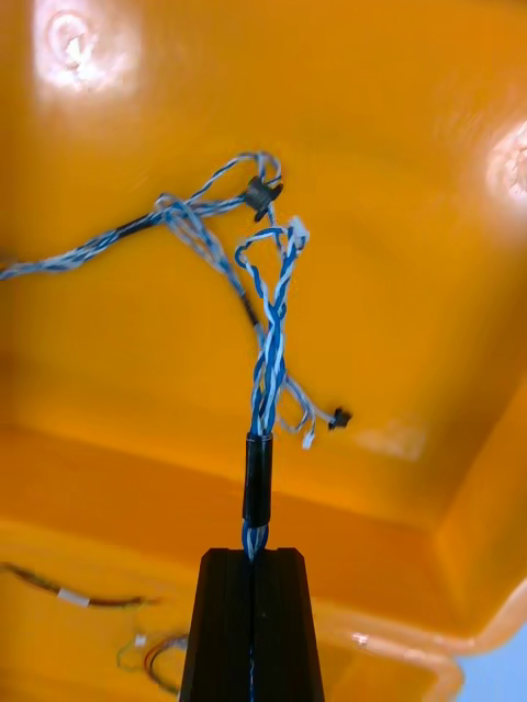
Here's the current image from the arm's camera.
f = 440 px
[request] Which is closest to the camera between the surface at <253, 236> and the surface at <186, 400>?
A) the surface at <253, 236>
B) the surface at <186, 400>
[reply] A
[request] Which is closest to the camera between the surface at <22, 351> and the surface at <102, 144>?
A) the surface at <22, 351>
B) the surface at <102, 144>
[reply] B
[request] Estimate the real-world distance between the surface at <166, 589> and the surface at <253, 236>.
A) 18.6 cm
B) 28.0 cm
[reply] A
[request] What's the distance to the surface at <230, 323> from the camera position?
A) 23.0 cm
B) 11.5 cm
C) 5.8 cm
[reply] A
